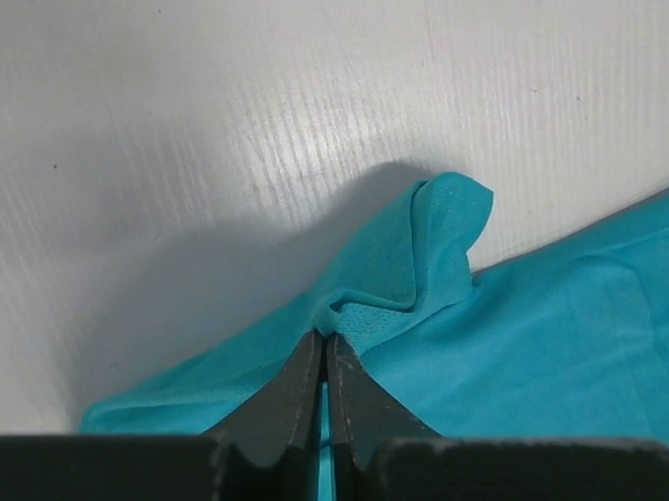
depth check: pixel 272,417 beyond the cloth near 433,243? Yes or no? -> no
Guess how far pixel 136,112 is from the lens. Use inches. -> That's 7.3 inches.
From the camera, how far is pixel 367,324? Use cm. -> About 15.1 centimeters.
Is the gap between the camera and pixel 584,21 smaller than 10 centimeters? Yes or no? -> no
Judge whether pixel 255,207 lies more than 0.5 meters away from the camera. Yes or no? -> no
